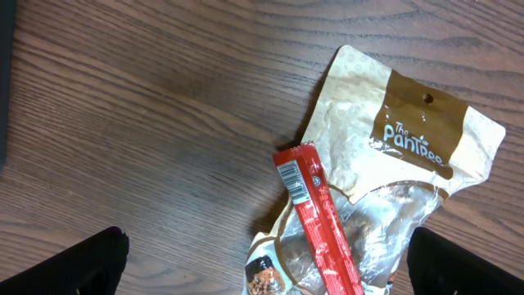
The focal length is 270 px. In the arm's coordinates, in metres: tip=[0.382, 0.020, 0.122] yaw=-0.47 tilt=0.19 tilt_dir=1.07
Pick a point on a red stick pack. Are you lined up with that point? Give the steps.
Red stick pack: pixel (297, 161)
Going straight down, the gripper lands at: (261, 149)
Gap right in the picture ~ 0.027 m
Gap up in the picture ~ -0.004 m
Picture right, in the arm's axes = (cos(yaw), sin(yaw)) = (cos(-0.47), sin(-0.47)) = (0.892, -0.453)
Picture up, in the arm's axes = (-sin(yaw), cos(yaw)) = (0.453, 0.892)
Move = gap right * picture right + gap up * picture up = 0.027 * (0.892, -0.453) + (-0.004) * (0.453, 0.892) = (0.022, -0.016) m
New position = tip + move = (0.382, 0.020) + (0.022, -0.016) = (0.404, 0.004) m
Distance to move = sqrt(0.022**2 + (-0.016)**2) = 0.027 m
Lined up (within 0.02 m)? 0.027 >= 0.02, so no
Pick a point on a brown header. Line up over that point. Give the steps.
Brown header: pixel (419, 120)
Going straight down, the gripper lands at: (261, 149)
Gap right in the picture ~ 0.116 m
Gap up in the picture ~ 0.028 m
Picture right, in the arm's axes = (cos(yaw), sin(yaw)) = (cos(-0.47), sin(-0.47)) = (0.892, -0.453)
Picture up, in the arm's axes = (-sin(yaw), cos(yaw)) = (0.453, 0.892)
Move = gap right * picture right + gap up * picture up = 0.116 * (0.892, -0.453) + 0.028 * (0.453, 0.892) = (0.116, -0.028) m
New position = tip + move = (0.382, 0.020) + (0.116, -0.028) = (0.498, -0.008) m
Distance to move = sqrt(0.116**2 + (-0.028)**2) = 0.119 m
Already lined up (within 0.02 m)? 0.119 >= 0.02, so no
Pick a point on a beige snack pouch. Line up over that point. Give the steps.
Beige snack pouch: pixel (406, 143)
Going straight down, the gripper lands at: (261, 149)
Gap right in the picture ~ 0.105 m
Gap up in the picture ~ 0.011 m
Picture right, in the arm's axes = (cos(yaw), sin(yaw)) = (cos(-0.47), sin(-0.47)) = (0.892, -0.453)
Picture up, in the arm's axes = (-sin(yaw), cos(yaw)) = (0.453, 0.892)
Move = gap right * picture right + gap up * picture up = 0.105 * (0.892, -0.453) + 0.011 * (0.453, 0.892) = (0.099, -0.038) m
New position = tip + move = (0.382, 0.020) + (0.099, -0.038) = (0.481, -0.018) m
Distance to move = sqrt(0.099**2 + (-0.038)**2) = 0.106 m
Already lined up (within 0.02 m)? 0.106 >= 0.02, so no
